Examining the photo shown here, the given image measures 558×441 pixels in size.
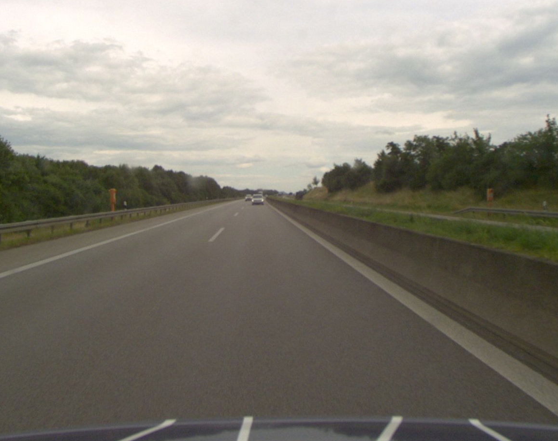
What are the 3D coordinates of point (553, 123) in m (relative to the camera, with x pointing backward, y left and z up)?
(-34.92, -20.79, 7.50)

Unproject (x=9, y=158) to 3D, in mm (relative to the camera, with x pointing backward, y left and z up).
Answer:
(-52253, 33846, 7698)

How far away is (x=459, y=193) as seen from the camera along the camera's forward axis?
4848 cm

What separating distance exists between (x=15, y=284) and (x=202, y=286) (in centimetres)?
385

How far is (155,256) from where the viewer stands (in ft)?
39.5

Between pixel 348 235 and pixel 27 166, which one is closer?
pixel 348 235

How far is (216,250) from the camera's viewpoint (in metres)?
13.2

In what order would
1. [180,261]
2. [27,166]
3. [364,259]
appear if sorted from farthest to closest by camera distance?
[27,166], [180,261], [364,259]

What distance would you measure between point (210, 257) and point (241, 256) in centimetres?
83

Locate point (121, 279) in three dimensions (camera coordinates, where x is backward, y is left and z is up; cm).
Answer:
(-877, 323, -119)

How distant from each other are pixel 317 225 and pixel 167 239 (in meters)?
6.25

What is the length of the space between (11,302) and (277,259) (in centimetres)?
590

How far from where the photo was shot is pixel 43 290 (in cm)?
786

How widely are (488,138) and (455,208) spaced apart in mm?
10706

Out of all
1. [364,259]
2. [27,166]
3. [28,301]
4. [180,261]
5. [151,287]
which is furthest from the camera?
[27,166]

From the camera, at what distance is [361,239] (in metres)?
11.2

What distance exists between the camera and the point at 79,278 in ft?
29.3

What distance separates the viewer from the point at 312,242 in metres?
14.6

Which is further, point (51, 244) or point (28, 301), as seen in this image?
point (51, 244)

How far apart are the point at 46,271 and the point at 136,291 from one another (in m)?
3.53

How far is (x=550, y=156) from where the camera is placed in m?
35.9

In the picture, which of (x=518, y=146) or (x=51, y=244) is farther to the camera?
(x=518, y=146)

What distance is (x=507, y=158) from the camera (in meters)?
40.4
